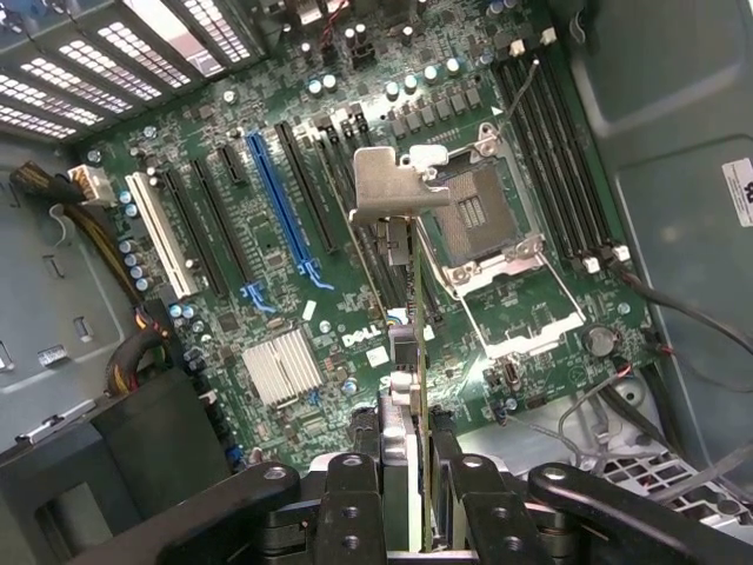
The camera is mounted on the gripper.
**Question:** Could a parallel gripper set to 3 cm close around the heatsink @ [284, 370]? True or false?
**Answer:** False.

